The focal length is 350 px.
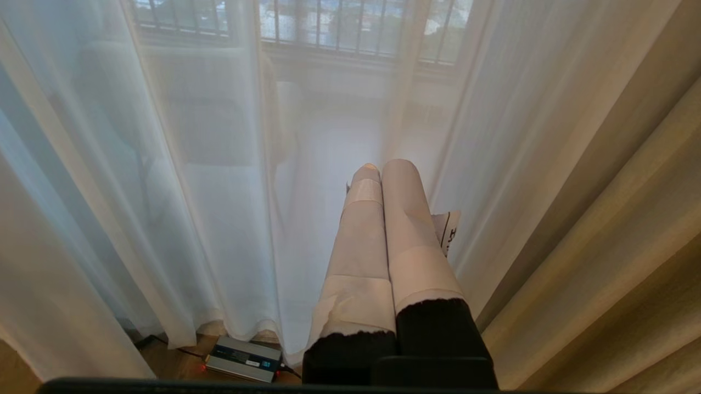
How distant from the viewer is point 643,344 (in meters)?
0.539

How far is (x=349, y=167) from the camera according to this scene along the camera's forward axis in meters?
0.622

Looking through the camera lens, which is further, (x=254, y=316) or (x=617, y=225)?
(x=254, y=316)

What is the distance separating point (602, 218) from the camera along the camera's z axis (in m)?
0.495

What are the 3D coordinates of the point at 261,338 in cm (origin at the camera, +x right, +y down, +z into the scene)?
(-29.5, 46.9, 116.0)

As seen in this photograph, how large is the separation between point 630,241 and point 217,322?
44.58 inches

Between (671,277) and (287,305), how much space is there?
0.803 meters

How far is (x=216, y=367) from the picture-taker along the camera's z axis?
1.069 meters

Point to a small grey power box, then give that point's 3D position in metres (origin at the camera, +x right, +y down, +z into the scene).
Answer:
(243, 358), at (-0.337, 0.509, 1.099)

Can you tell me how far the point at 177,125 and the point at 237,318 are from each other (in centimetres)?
69.6

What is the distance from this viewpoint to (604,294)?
51.3 cm

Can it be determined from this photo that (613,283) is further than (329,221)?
No

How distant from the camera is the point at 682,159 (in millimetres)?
412

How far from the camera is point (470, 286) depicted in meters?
0.706

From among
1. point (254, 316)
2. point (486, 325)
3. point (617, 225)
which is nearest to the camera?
point (617, 225)

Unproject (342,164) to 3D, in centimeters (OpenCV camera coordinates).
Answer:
(-1.5, -5.6, 62.1)

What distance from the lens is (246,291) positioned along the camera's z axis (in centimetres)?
98.5

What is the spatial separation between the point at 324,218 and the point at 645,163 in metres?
0.519
